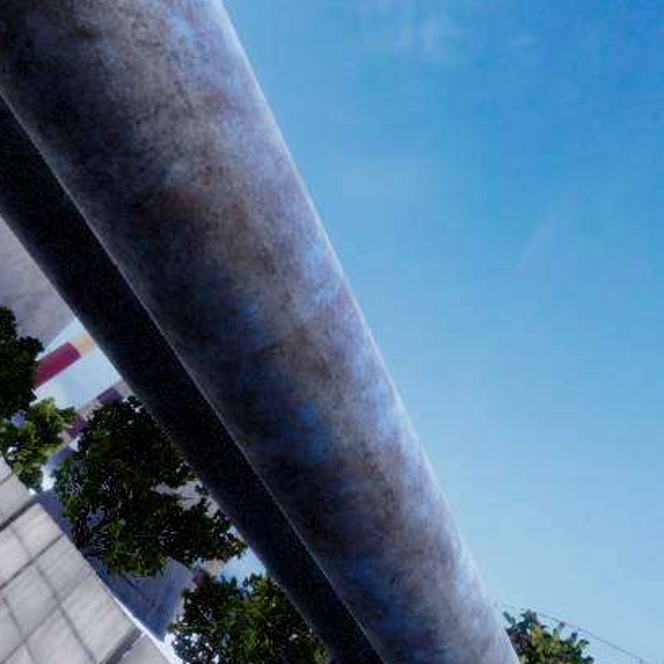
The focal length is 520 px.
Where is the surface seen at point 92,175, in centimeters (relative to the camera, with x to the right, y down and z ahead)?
(-55, -37, 124)

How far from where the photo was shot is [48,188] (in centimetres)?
184

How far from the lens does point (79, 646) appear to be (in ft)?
40.3

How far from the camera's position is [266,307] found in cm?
141

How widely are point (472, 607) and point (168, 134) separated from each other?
214 cm

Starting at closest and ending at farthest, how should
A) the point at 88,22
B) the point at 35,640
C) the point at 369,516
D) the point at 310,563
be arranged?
the point at 88,22 → the point at 369,516 → the point at 310,563 → the point at 35,640

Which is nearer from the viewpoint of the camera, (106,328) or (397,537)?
(397,537)

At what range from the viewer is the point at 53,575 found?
49.2 ft

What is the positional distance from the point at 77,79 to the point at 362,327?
1.01 metres

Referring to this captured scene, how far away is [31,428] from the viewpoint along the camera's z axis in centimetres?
2604

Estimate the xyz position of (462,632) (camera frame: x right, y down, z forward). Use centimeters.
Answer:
(55, 124, 219)

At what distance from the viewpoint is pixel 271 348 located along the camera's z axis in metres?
1.46

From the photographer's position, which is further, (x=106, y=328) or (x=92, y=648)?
(x=92, y=648)

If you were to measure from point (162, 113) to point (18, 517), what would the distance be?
67.7 ft

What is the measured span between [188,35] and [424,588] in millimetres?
1967

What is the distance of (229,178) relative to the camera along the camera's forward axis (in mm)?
1274

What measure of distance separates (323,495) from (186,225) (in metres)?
0.96

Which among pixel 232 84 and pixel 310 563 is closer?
pixel 232 84

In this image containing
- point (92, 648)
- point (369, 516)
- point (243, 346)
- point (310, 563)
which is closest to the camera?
point (243, 346)

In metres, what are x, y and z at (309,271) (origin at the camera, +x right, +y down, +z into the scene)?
(-0.06, -0.17, 1.47)

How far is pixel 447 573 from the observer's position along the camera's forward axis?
2075 millimetres

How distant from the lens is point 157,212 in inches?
49.8

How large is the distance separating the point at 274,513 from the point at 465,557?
3.07 feet
